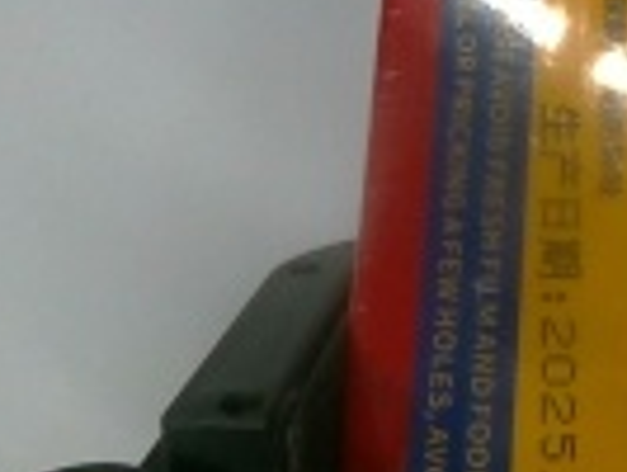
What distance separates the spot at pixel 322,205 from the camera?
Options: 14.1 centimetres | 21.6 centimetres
14.1 centimetres
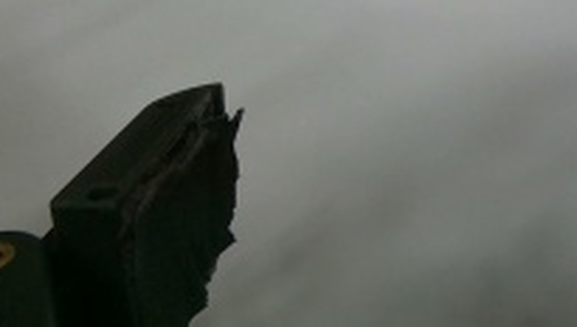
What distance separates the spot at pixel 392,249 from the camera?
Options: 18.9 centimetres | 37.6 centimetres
18.9 centimetres
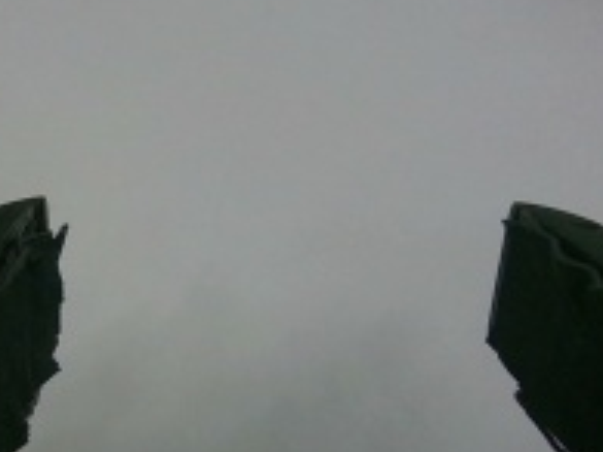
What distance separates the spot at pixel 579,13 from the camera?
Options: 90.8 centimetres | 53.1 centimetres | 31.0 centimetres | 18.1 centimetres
31.0 centimetres
